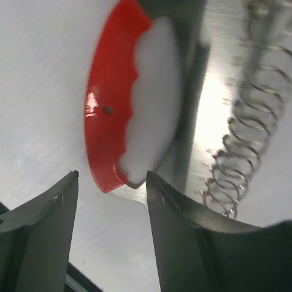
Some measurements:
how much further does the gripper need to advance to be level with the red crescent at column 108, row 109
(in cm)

3

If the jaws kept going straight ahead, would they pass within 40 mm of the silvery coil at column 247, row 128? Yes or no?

no

